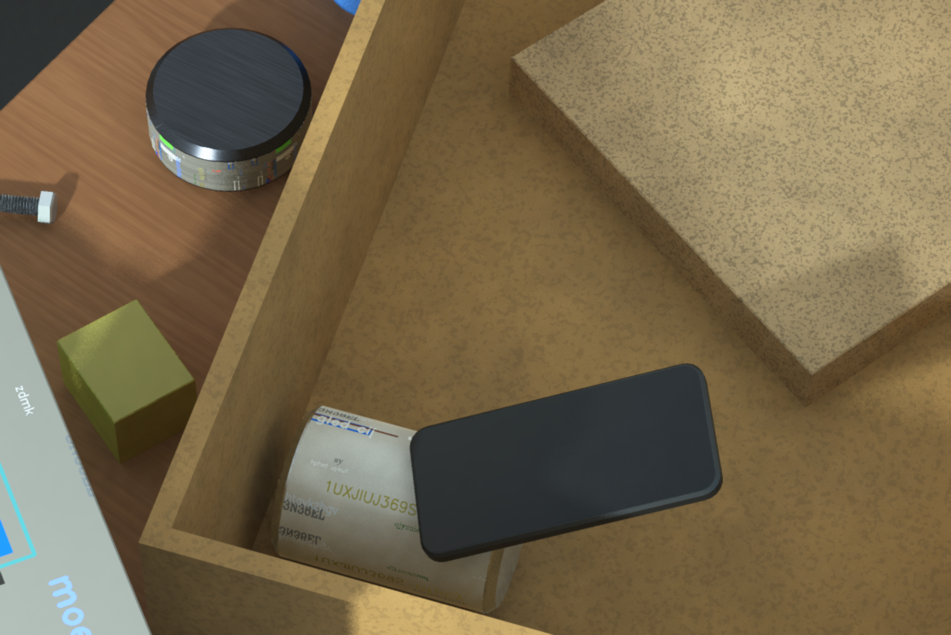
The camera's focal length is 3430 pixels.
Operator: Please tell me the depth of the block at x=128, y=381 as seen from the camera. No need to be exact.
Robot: 1.7 m
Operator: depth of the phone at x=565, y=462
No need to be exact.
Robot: 1.6 m
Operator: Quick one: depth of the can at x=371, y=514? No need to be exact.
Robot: 1.6 m
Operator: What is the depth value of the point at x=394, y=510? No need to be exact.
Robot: 1.6 m
